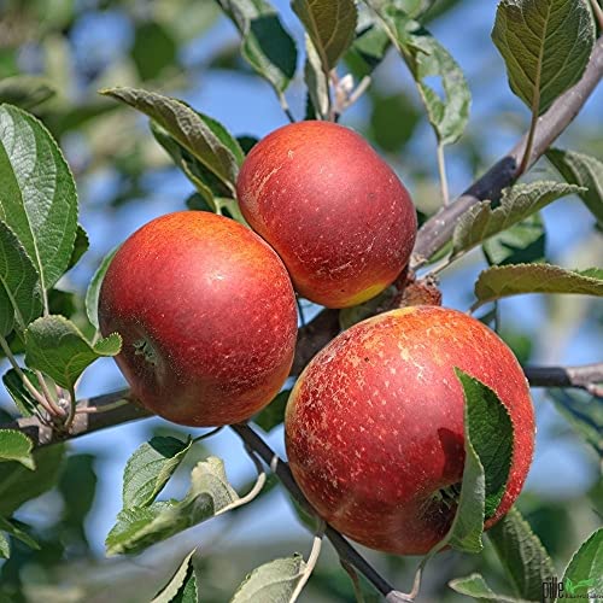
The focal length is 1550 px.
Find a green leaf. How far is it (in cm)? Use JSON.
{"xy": [481, 463], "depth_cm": 45.7}
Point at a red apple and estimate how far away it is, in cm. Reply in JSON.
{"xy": [400, 425], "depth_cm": 46.6}
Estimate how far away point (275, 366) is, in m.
0.489
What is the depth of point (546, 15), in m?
0.517
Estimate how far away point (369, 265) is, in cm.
51.0
